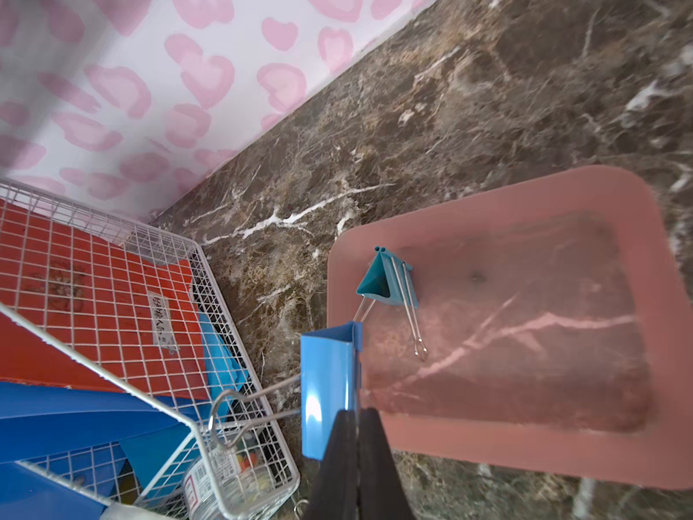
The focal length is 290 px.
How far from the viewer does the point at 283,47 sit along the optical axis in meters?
0.332

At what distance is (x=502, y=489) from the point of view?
0.167 metres

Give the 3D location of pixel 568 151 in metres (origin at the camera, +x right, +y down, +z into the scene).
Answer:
(0.147, -0.066, 0.189)

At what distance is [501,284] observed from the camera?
190 mm

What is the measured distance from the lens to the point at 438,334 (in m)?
0.203

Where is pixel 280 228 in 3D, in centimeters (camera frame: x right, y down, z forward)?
(-7.3, -3.2, 32.3)

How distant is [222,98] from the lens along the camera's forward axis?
1.221 ft

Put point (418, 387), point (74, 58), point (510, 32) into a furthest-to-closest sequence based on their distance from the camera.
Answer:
point (74, 58) > point (510, 32) > point (418, 387)

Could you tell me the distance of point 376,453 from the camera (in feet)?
0.239

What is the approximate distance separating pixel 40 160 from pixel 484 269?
1.864 feet

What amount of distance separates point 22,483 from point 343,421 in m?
0.270

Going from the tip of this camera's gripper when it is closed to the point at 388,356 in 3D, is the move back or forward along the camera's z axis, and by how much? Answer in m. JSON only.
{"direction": "forward", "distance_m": 0.124}

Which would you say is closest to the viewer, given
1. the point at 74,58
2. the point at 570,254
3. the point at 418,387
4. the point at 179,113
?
the point at 570,254

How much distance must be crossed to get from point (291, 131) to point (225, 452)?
310mm

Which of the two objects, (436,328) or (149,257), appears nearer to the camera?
(436,328)

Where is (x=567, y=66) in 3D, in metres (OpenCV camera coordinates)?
(0.156, -0.127, 0.202)

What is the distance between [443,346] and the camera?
20.0 centimetres

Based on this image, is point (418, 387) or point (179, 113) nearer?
point (418, 387)

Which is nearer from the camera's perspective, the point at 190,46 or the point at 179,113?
the point at 190,46

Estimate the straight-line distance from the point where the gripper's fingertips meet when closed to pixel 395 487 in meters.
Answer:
0.032

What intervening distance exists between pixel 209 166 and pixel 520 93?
1.388 ft

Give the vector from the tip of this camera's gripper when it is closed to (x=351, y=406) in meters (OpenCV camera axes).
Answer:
(-0.001, -0.005, 0.003)

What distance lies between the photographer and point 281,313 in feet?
0.958

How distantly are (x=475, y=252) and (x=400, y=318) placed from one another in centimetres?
7.0

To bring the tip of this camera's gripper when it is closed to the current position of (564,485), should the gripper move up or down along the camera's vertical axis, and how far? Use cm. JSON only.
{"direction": "down", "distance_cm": 6.3}

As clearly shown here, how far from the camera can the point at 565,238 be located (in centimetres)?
17.8

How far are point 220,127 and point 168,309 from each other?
23.6cm
